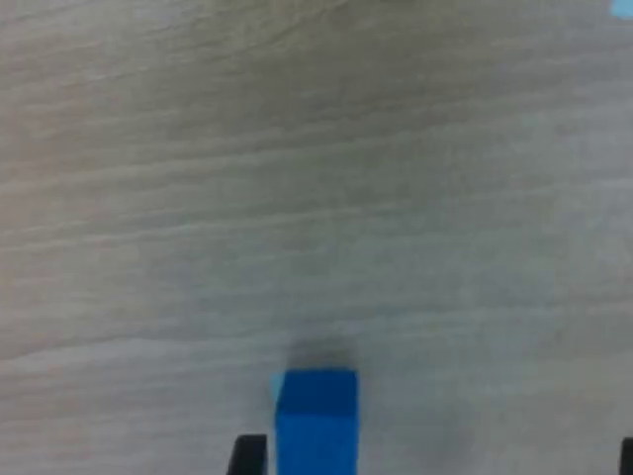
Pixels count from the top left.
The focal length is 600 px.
Input: what depth is the spot at pixel column 156, row 340 at
(Unit: millimeters) No need to be exact. Reply in plain English.
Output: The distance between the lens and the spot at pixel column 156, row 340 is 211 mm.
Input: Report the depth value at the spot at pixel column 495, row 451. (Unit: millimeters) No need to be exact. Reply in plain English.
Output: The spot at pixel column 495, row 451 is at a depth of 215 mm.
Input: What's the z-distance of the spot at pixel column 518, row 344 from the camera in millimeters? No need to be exact. Reply in plain English.
Output: Looking through the camera, the spot at pixel column 518, row 344 is about 201 mm away.
Input: i need the depth for the spot at pixel column 597, row 435
(Unit: millimeters) No need to be exact. Reply in plain English.
Output: The z-distance from the camera to the spot at pixel column 597, row 435 is 210 mm.
Input: The spot at pixel column 130, row 397: less than 90 mm from camera? Write 1 for yes and 0 for no.
Output: 0
Input: Is the spot at pixel column 595, row 285 at less than 410 mm from the camera? Write 1 for yes and 0 for no.
Output: 1
Input: What is the distance between the camera and the spot at pixel column 500, row 442 in millimeters? No need to be exact. Reply in plain English.
Output: From the lens, the spot at pixel column 500, row 442 is about 214 mm away.
